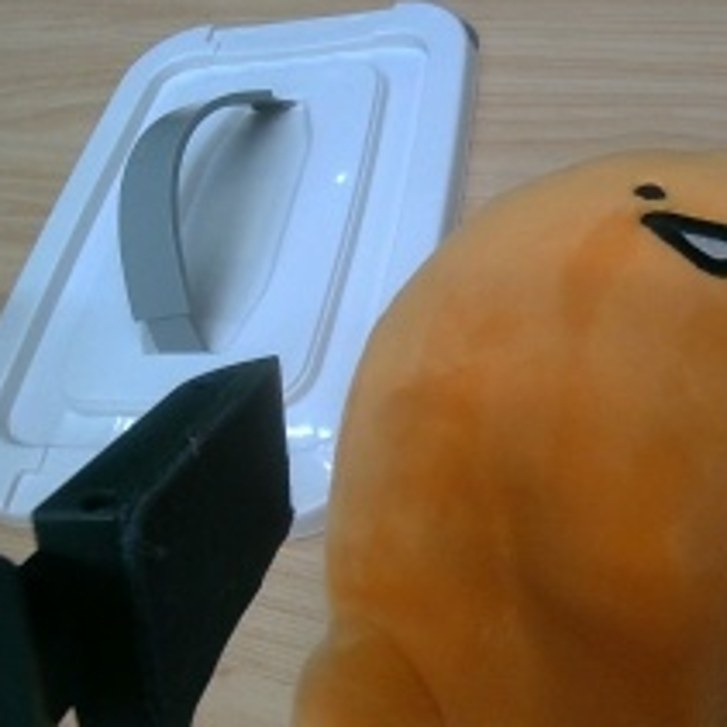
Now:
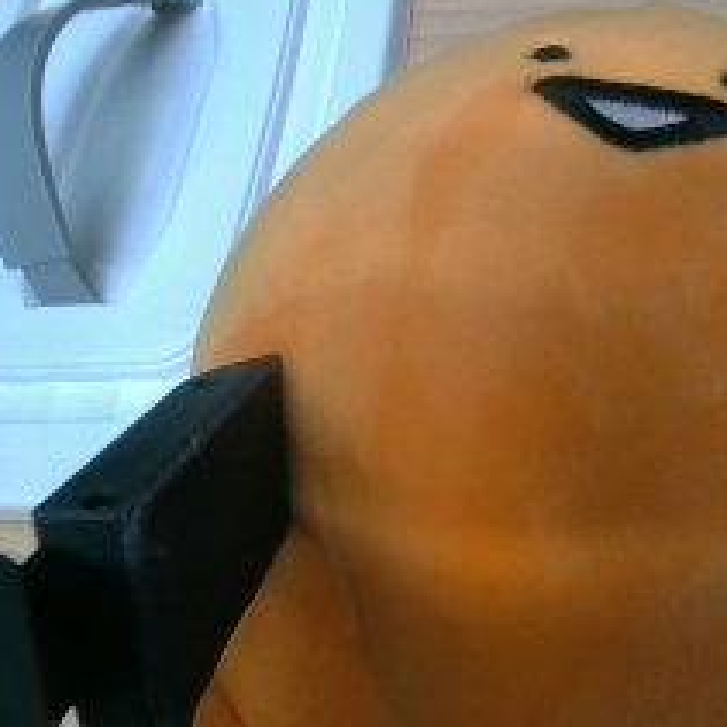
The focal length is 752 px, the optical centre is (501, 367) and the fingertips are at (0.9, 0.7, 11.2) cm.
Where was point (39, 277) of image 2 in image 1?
[159, 328]
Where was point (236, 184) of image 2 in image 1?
[325, 258]
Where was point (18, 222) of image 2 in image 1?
[150, 283]
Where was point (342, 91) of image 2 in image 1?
[416, 185]
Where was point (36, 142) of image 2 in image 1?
[172, 218]
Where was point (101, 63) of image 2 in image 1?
[209, 151]
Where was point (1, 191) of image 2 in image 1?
[137, 257]
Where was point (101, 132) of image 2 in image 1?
[208, 208]
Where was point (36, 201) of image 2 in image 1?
[167, 267]
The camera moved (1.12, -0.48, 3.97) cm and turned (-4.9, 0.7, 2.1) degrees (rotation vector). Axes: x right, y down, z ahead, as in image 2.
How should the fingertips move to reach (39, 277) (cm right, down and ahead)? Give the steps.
Match in image 1: (159, 328)
Lens distortion: small
Without the rotation = (159, 328) rotated by (4.9, -0.7, -2.1) degrees = (143, 276)
Disparity in x = 143 - 39 = 104 px
Pixels from centre = 143 - 501 = -358 px
Depth = (focal length * move right - pixels from centre * move ahead) / disparity = (752 * 1.12 - (-358) * 3.97) / 104 = (842.24 - (-1421.26)) / 104 = 2263.5 / 104 = 21.8 cm
Right of the camera ≈ -13.6 cm
Down from the camera ≈ -2.6 cm
Offset = (right, down, depth) - fingertips = (-13.6, -2.6, 21.8) - (0.9, 0.7, 11.2) = (-14.5, -3.3, 10.6) cm
Between the fingers? no
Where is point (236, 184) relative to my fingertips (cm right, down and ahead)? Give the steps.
Match in image 1: (325, 258)
Lens distortion: small
Without the rotation = (325, 258) rotated by (4.9, -0.7, -2.1) degrees = (307, 198)
Disparity in x = 307 - 236 = 71 px
Pixels from centre = 307 - 501 = -194 px
Depth = (focal length * move right - pixels from centre * move ahead) / disparity = (752 * 1.12 - (-194) * 3.97) / 71 = (842.24 - (-770.18)) / 71 = 1612.42 / 71 = 22.7 cm
Right of the camera = (x - centre x) * depth / focal length = (236 - 501) * 22.7 / 752 = -8.0 cm
Down from the camera = (y - centre y) * depth / focal length = (184 - 367) * 22.7 / 752 = -5.5 cm
Offset = (right, down, depth) - fingertips = (-8.0, -5.5, 22.7) - (0.9, 0.7, 11.2) = (-8.9, -6.2, 11.5) cm
Between the fingers? no
